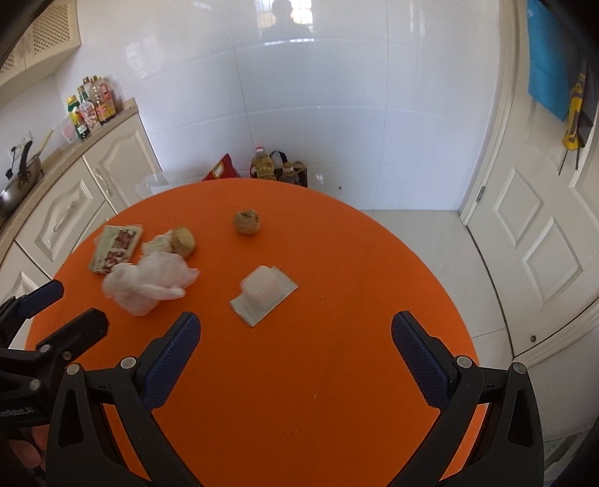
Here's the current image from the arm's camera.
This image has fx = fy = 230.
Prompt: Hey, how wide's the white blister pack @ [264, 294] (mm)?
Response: Looks like 31 mm.

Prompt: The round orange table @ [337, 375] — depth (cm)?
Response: Around 12.8 cm.

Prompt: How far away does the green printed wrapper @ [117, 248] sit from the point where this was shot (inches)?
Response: Roughly 8.2 in.

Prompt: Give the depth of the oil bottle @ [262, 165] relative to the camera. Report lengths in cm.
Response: Roughly 92.1 cm.

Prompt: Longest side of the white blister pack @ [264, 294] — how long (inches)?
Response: It's about 1.9 in long.

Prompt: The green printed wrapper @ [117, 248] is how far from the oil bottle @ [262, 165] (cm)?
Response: Around 79.6 cm.

